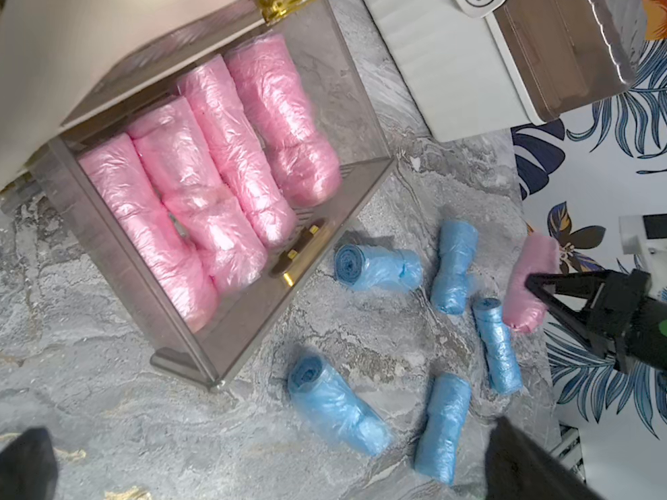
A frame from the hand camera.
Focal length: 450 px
Prompt: To avoid crossing, the arm entering from the image's left edge should take which object, the blue roll near 345,420 or the pink roll near 111,164?
Response: the pink roll

Prompt: Would shifting the blue roll near 345,420 to the right, in the camera's view, reduce its clearance from the pink roll near 111,164?
Response: no

Prompt: Suppose the lens is sharp at the distance of the blue roll near 345,420. Is the pink roll near 111,164 blurry from being in front of the focus or behind the focus?
Response: in front of the focus

